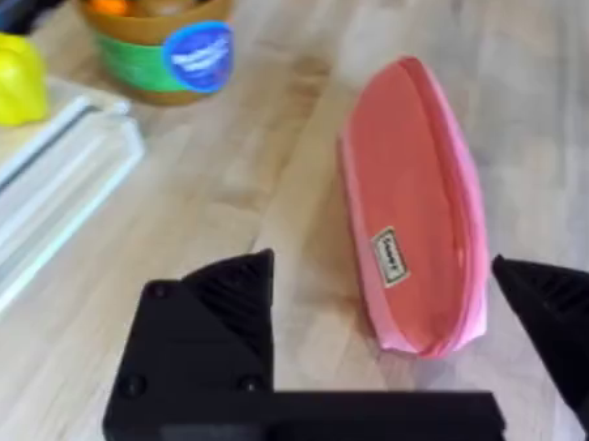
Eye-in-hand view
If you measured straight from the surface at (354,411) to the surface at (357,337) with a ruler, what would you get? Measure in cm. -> 24.1
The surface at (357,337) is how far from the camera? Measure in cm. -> 32.9
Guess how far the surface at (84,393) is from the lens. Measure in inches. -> 11.9
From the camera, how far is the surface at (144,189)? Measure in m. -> 0.390
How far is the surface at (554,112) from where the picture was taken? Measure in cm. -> 46.1
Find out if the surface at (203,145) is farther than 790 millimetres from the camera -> No
